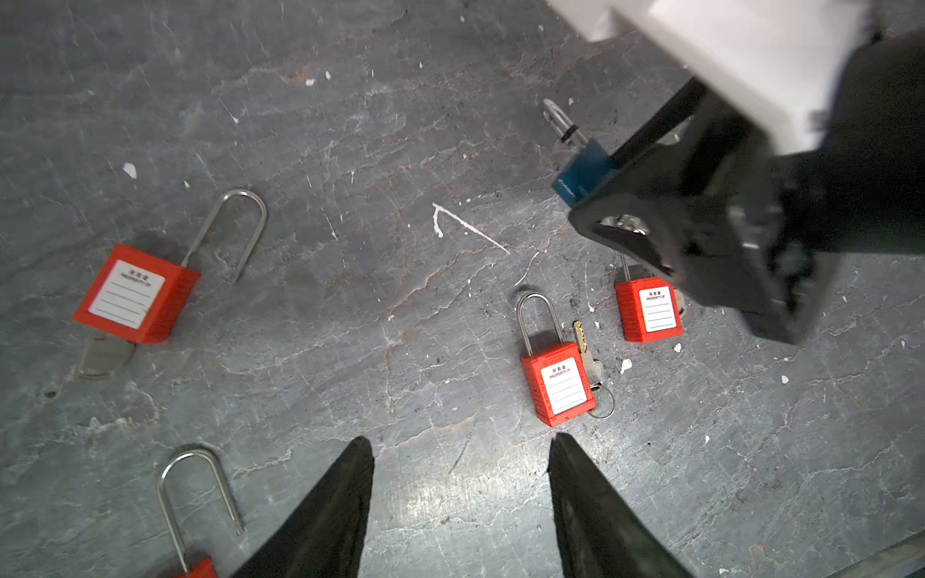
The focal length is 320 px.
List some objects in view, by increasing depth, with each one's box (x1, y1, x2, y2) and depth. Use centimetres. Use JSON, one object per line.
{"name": "red padlock", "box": [73, 189, 267, 343], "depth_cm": 18.7}
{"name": "red padlock", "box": [516, 293, 596, 427], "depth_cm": 22.9}
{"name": "red padlock", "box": [615, 254, 684, 342], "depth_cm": 25.1}
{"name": "metal key", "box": [573, 321, 603, 391], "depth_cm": 25.4}

